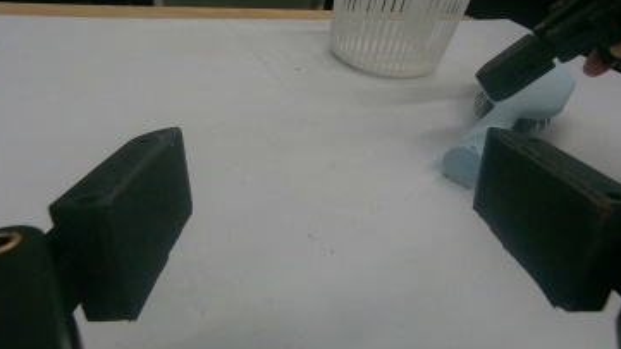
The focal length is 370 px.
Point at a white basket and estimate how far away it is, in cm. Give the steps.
Location: (399, 6)
Opposite edges: (332, 22), (458, 22)
Span in the image = 458 - 332 = 126 px
Real span: about 12.2 cm
Depth = focal length * real span / span in the image = 370 * 12.2 / 126 = 35.8 cm
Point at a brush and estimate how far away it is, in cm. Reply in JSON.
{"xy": [523, 112], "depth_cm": 30.6}
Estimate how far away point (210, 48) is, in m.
0.359
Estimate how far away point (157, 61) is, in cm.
31.7
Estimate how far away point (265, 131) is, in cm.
26.6
